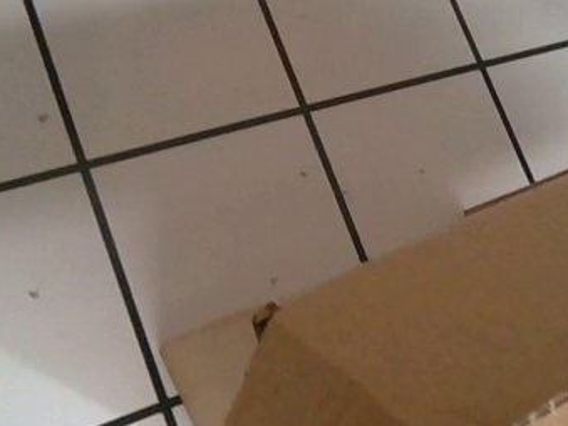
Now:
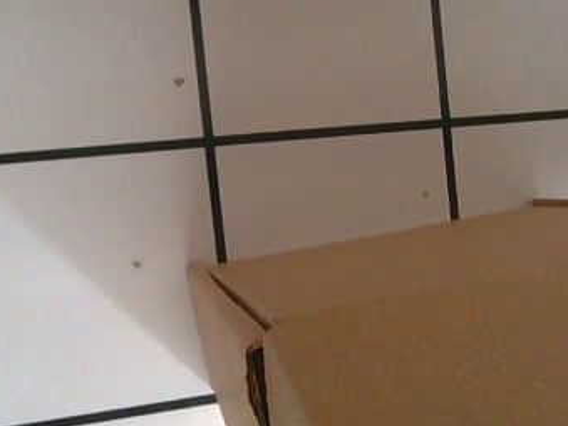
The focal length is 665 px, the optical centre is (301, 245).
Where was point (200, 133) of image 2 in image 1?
[73, 160]
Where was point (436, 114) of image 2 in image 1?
[294, 103]
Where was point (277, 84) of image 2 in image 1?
[137, 104]
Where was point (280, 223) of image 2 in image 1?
[170, 228]
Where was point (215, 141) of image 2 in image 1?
[89, 164]
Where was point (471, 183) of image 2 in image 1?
[343, 157]
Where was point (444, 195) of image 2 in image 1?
[321, 172]
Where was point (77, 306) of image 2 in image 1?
out of view
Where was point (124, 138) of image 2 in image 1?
out of view
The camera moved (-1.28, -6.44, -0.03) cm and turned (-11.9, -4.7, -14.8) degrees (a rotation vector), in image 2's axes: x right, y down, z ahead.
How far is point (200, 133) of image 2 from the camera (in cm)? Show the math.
Same point in image 1: (73, 160)
Lens distortion: small
With the camera's turn undone = (73, 160) rotated by (11.9, 4.7, 14.8) degrees = (169, -33)
Parallax in y = -33 - 133 = -166 px
Pixels from centre = -33 - 245 = -278 px
Depth = (focal length * move down - pixels from centre * move ahead) / parallax = (665 * (-6.44) - (-278) * (-0.03)) / (-166) = (-4282.6 - 8.34) / (-166) = -4290.94 / (-166) = 25.8 cm
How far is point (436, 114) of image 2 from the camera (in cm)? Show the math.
Same point in image 1: (294, 103)
Lens distortion: small
With the camera's turn undone = (294, 103) rotated by (11.9, 4.7, 14.8) degrees = (408, -39)
Parallax in y = -39 - 114 = -153 px
Pixels from centre = -39 - 245 = -284 px
Depth = (focal length * move down - pixels from centre * move ahead) / parallax = (665 * (-6.44) - (-284) * (-0.03)) / (-153) = (-4282.6 - 8.52) / (-153) = -4291.12 / (-153) = 28.0 cm
